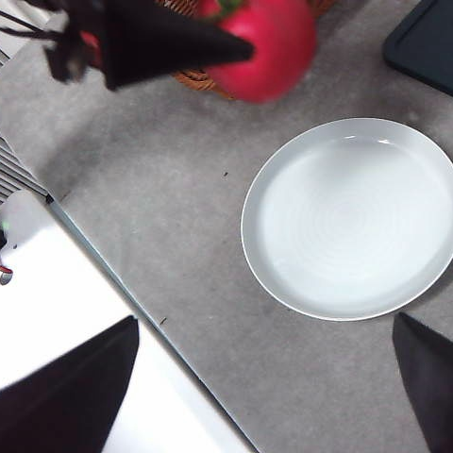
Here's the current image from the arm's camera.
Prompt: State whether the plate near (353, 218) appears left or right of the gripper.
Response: right

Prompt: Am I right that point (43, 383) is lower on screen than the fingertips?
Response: yes

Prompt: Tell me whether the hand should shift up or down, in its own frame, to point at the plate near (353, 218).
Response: down

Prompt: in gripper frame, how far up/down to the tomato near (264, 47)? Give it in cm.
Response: up: 7.9

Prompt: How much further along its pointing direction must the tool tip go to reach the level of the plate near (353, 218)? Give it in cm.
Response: 24.0

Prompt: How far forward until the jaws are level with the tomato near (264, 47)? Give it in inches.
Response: 6.9

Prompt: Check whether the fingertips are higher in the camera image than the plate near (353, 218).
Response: no

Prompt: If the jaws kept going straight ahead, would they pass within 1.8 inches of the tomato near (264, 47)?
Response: no

